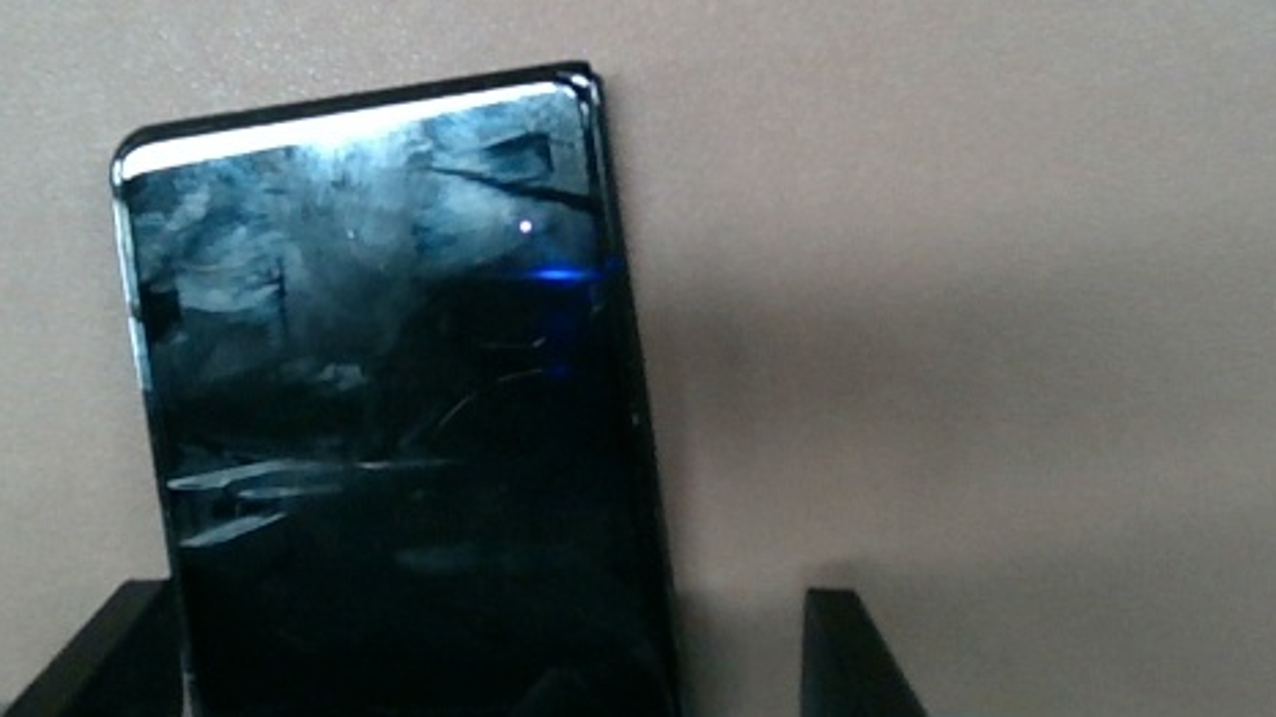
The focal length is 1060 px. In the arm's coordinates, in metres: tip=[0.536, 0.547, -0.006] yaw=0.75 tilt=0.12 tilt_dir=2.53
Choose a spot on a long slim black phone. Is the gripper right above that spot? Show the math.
Long slim black phone: pixel (406, 472)
Going straight down, the gripper lands at: (501, 614)
Offset right in the image ~ -0.012 m
Offset up in the image ~ 0.026 m
Image right, in the arm's axes = (cos(yaw), sin(yaw)) = (cos(0.75), sin(0.75)) = (0.732, 0.682)
Image up, in the arm's axes = (-sin(yaw), cos(yaw)) = (-0.682, 0.732)
Move = offset right * image right + offset up * image up = -0.012 * (0.732, 0.682) + 0.026 * (-0.682, 0.732) = (-0.027, 0.011) m
Target = tip + move = (0.536, 0.547) + (-0.027, 0.011) = (0.509, 0.558) m
Length of the move = sqrt((-0.027)**2 + 0.011**2) = 0.029 m
Lined up (within 0.02 m)? 0.029 >= 0.02, so no
